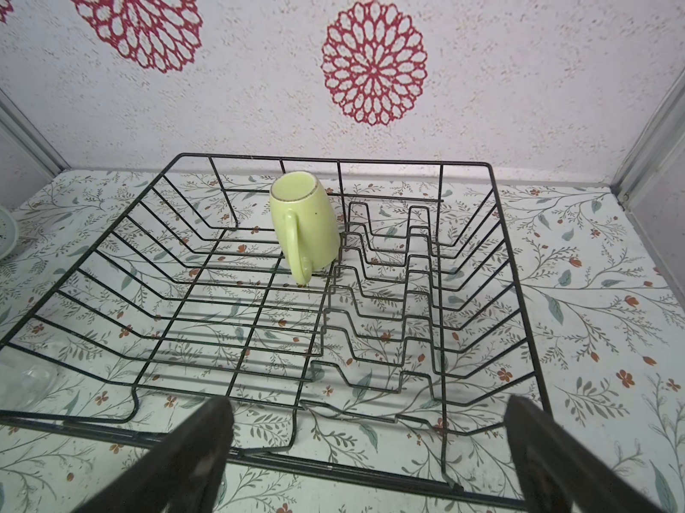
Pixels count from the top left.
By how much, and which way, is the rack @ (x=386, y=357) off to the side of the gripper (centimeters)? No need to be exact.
From here, 2 centimeters to the right.
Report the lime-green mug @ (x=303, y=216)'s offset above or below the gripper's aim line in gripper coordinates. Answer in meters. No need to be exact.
The up/down offset of the lime-green mug @ (x=303, y=216) from the tool axis, in the tool frame, is 0.03 meters down.
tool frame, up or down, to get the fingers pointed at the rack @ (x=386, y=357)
For pointing at the rack @ (x=386, y=357), the required vertical shift in the end effector's frame is down.
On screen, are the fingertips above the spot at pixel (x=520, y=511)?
Yes.
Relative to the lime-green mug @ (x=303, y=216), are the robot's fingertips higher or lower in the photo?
The robot's fingertips are lower in the photo.
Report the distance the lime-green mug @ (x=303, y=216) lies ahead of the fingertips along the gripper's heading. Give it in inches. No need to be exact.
Roughly 10 inches ahead of the tips.
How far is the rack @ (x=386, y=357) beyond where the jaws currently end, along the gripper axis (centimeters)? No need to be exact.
Still 19 centimeters.
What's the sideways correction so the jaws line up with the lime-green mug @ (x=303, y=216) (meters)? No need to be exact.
For the lime-green mug @ (x=303, y=216): 0.08 meters to the left.
